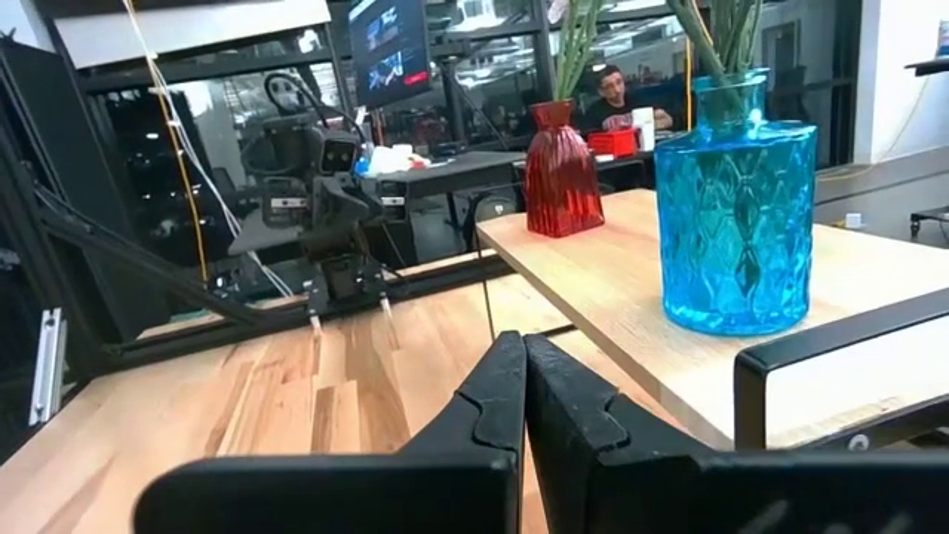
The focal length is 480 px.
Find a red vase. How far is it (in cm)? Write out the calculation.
Position in the image: (561, 187)
Edges: (526, 174), (594, 163)
Size in pixels = sqrt((594 - 526)^2 + (174 - 163)^2) = 69 px
Physical size ≈ 5.8 cm
Distance from the camera = focal length * physical size / size in pixels = 480 * 5.8 / 69 = 40.3 cm
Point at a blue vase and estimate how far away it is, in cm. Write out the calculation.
Position in the image: (733, 169)
Edges: (736, 74), (736, 334)
Size in pixels = 334 - 74 = 260 px
Physical size ≈ 10.8 cm
Distance from the camera = focal length * physical size / size in pixels = 480 * 10.8 / 260 = 19.9 cm
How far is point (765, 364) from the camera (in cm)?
12.9
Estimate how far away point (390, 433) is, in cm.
43.0
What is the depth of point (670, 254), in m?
0.22
